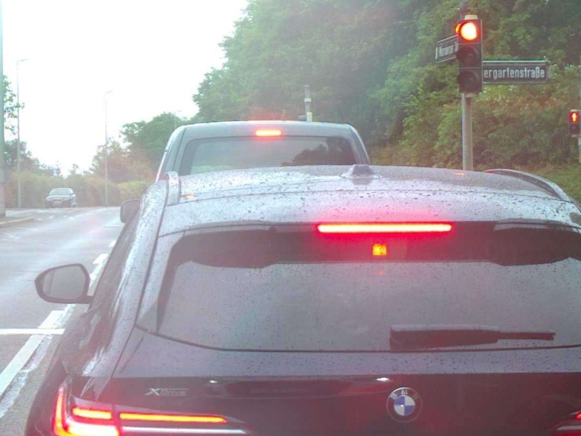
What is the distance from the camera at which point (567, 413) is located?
4.25 metres

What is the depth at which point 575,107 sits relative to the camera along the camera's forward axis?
50335 mm

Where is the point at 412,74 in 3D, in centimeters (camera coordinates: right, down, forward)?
(403, -471, 5999)

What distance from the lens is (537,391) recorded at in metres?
4.19

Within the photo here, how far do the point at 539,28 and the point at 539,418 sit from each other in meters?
54.2

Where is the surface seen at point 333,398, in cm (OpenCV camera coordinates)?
(10, 41, 418)

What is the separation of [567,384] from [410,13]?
206ft

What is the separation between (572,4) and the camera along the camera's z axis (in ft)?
193

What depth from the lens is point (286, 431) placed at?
415cm

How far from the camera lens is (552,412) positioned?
13.8 ft

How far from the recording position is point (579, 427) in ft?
13.8

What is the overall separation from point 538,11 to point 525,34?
109cm

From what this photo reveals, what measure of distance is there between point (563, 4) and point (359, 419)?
56068 millimetres

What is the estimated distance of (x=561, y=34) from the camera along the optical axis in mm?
58926

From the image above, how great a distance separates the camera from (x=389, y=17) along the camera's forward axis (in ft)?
214

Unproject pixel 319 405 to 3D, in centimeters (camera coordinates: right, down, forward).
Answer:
(7, 43, 418)

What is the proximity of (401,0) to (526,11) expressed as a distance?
6.86 m
